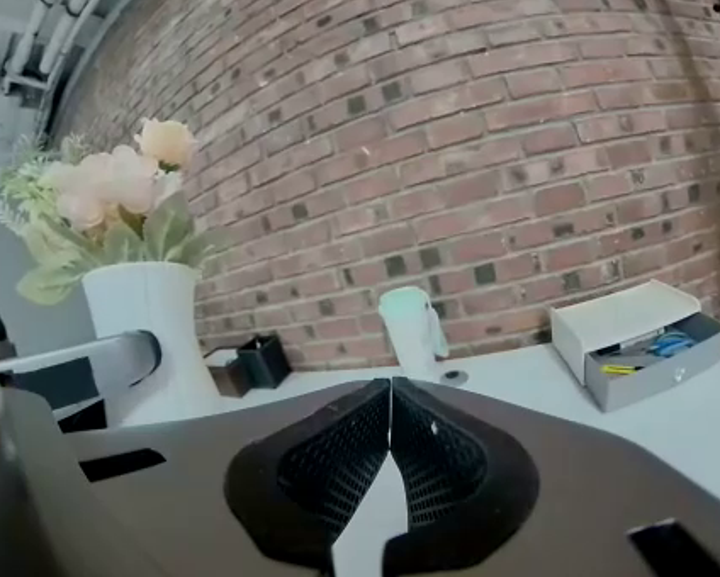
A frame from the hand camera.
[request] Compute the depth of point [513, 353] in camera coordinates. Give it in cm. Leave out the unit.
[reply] 47.8
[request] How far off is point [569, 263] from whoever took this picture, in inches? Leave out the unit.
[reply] 16.5
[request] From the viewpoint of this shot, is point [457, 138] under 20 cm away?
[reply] No
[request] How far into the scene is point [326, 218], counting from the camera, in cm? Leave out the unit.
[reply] 55.3
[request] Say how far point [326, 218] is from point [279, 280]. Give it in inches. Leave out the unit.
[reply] 8.4
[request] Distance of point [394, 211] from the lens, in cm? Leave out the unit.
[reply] 50.1
